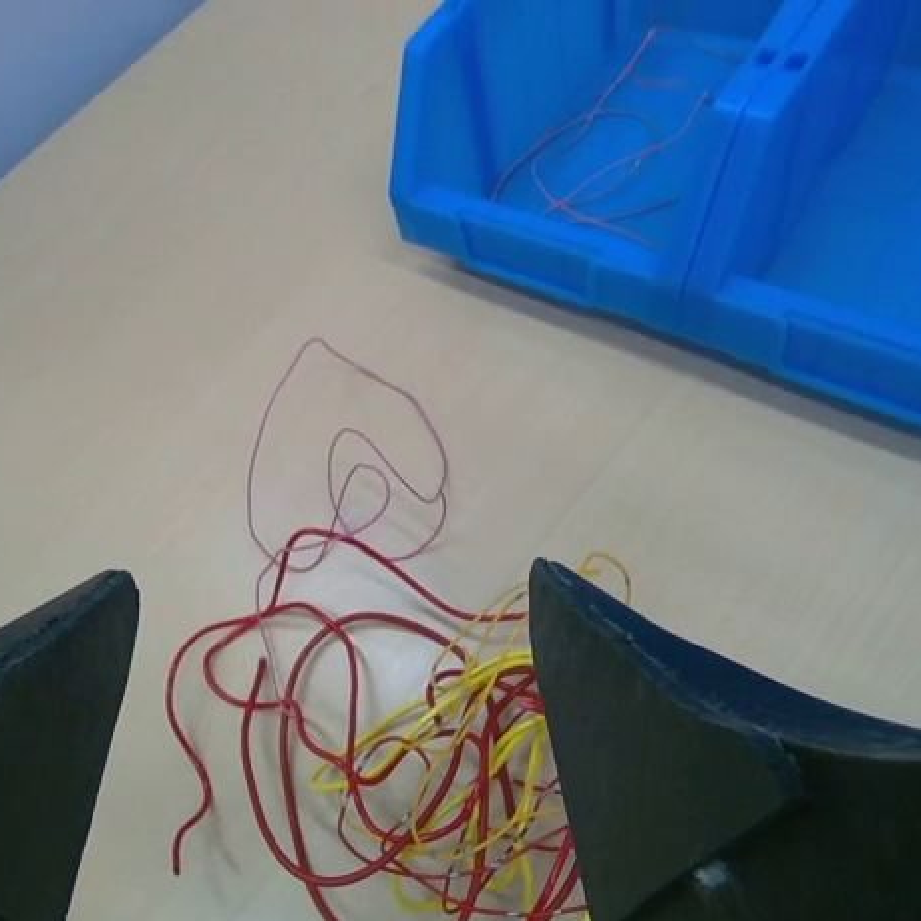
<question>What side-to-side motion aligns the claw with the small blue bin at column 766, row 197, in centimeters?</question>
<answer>Right: 16.8 cm.</answer>
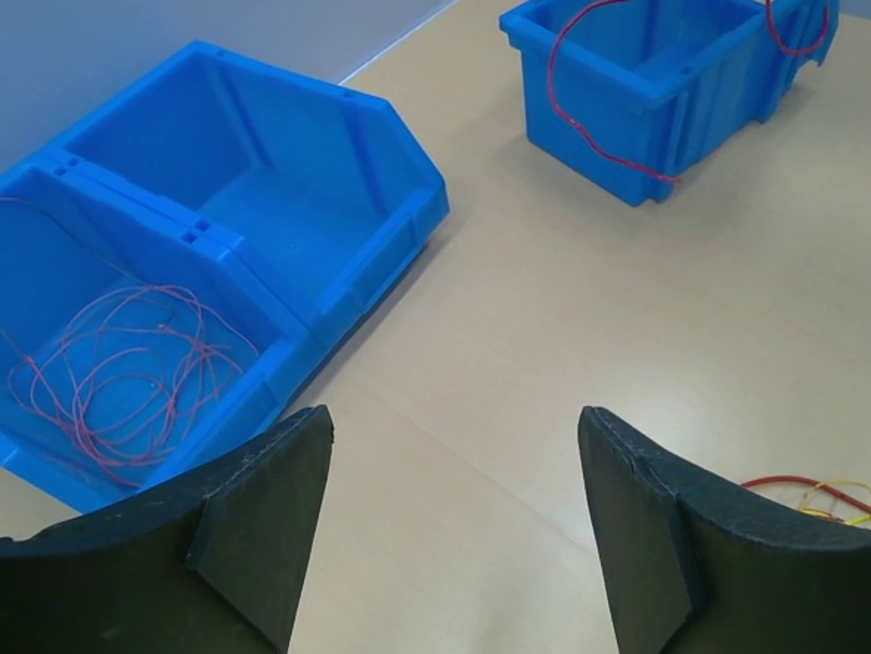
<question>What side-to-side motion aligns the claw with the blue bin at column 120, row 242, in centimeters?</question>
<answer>Left: 25.1 cm.</answer>
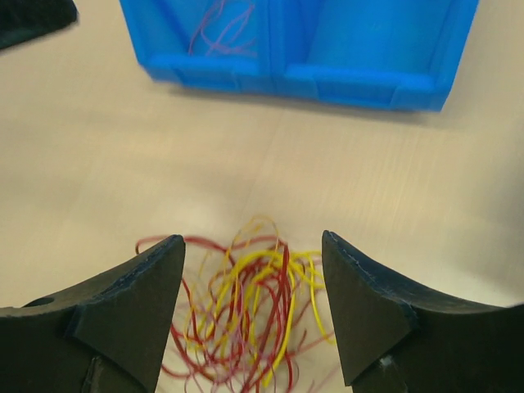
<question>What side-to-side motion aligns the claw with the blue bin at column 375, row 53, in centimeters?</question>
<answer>Right: 12.6 cm.</answer>
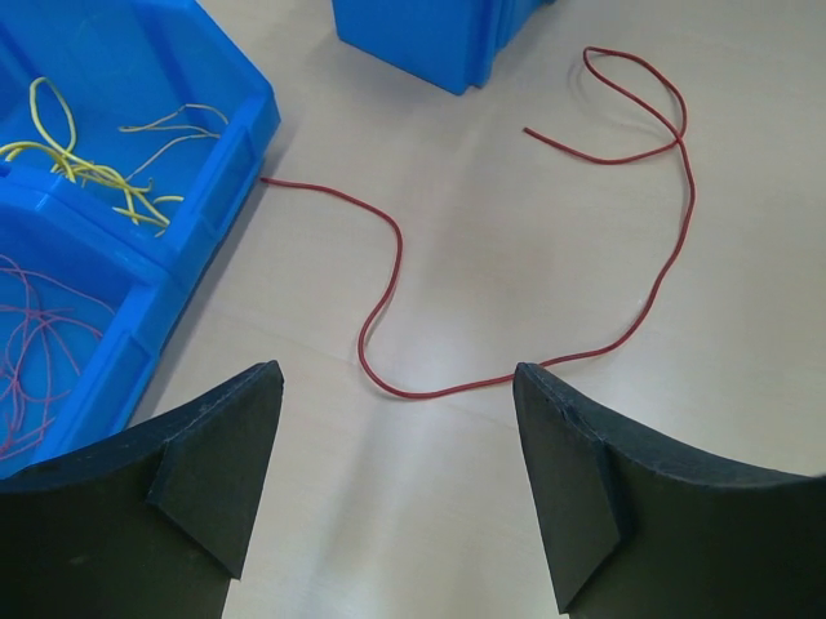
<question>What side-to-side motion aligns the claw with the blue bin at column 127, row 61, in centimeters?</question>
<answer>Left: 19.2 cm.</answer>
